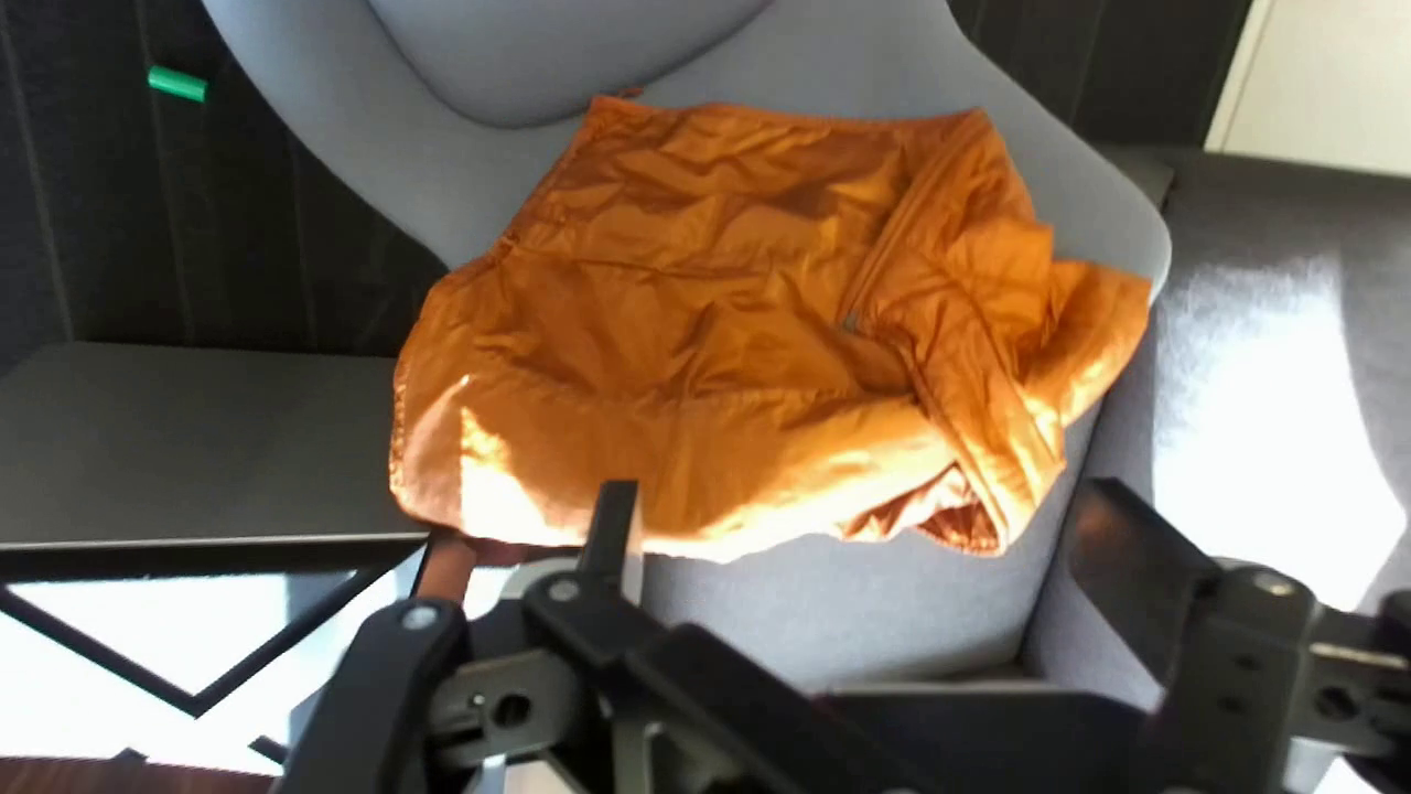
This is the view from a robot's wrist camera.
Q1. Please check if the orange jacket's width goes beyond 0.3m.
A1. Yep.

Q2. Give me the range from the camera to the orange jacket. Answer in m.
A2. The orange jacket sits about 0.667m away.

